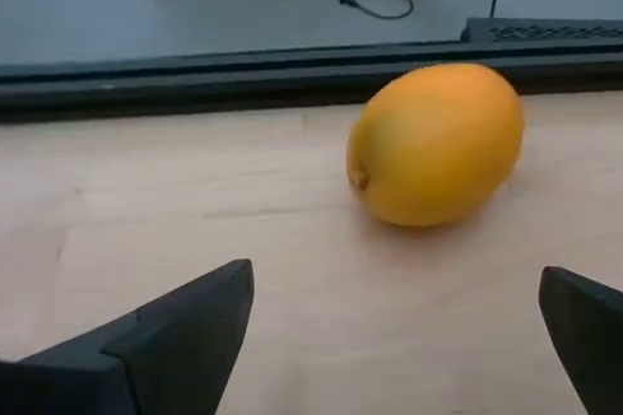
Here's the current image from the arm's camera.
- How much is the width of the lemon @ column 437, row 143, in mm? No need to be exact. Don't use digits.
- Sixty-five millimetres.
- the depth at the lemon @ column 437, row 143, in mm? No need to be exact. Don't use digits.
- One hundred forty-three millimetres.
